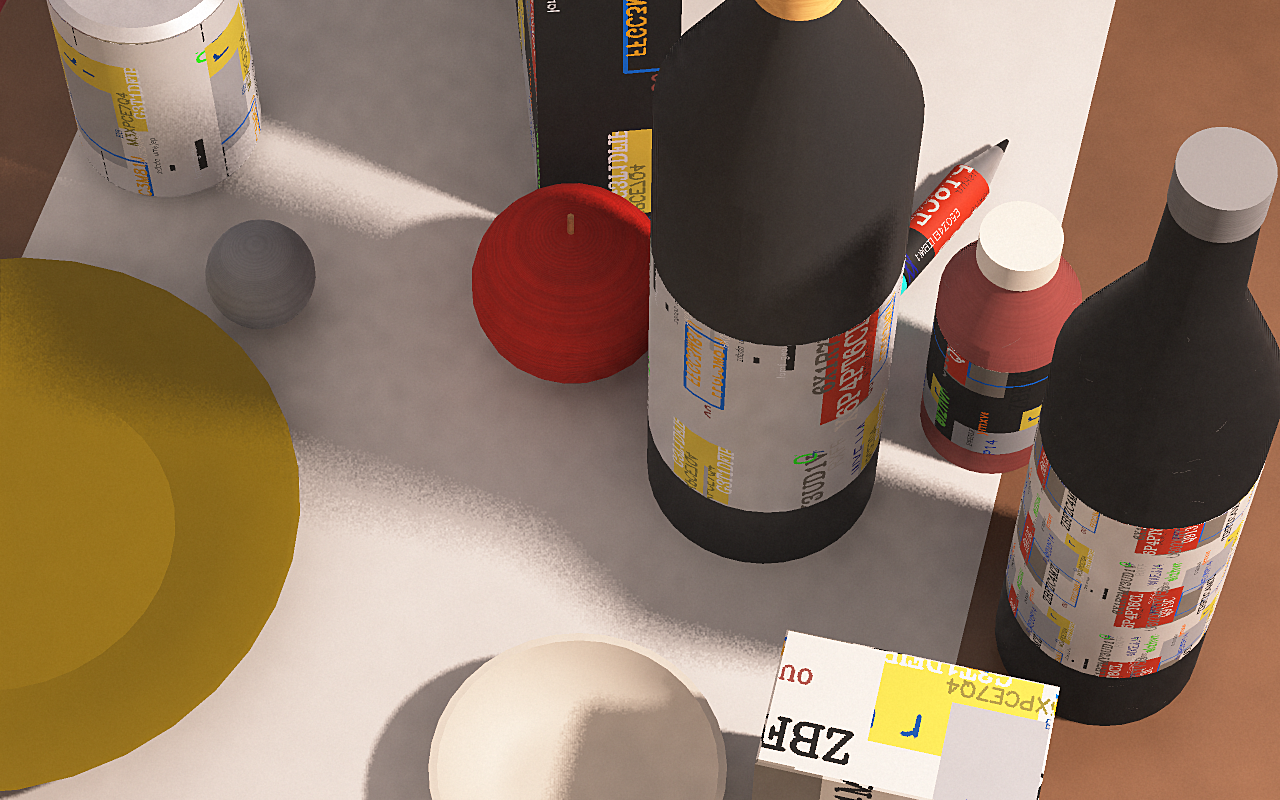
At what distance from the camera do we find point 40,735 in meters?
1.168

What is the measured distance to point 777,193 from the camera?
101.9 cm

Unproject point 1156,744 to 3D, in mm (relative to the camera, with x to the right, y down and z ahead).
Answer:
(189, 126, 1185)

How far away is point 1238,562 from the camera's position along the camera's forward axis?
1.224 metres

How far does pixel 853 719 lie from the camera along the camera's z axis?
1.090 metres

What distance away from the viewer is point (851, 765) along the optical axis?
3.549 ft

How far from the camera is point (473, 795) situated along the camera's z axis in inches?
45.72

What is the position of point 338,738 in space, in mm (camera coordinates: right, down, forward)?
(-110, 124, 1183)

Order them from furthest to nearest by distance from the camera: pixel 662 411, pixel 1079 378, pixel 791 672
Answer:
pixel 662 411
pixel 791 672
pixel 1079 378

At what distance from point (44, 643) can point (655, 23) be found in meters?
0.322

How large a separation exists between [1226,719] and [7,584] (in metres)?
0.455

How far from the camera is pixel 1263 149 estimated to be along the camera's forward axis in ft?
3.128

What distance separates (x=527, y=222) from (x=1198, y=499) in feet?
0.982

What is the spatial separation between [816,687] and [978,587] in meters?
0.141

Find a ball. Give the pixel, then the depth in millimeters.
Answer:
(260, 274), 1241 millimeters

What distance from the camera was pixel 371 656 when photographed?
1201mm

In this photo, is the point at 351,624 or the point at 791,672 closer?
the point at 791,672

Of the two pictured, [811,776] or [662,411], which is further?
[662,411]
